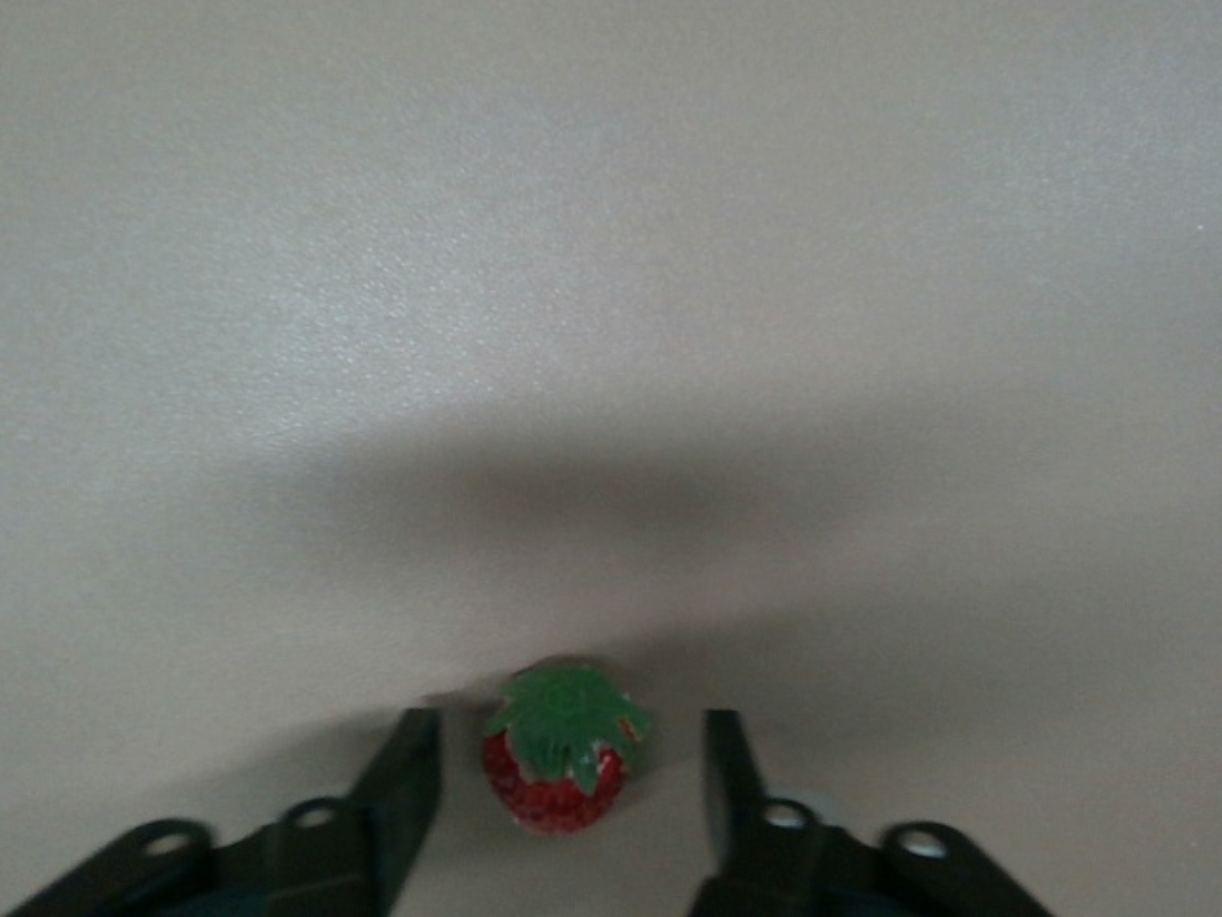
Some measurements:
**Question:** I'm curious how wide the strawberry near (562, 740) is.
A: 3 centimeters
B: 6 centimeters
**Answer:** A

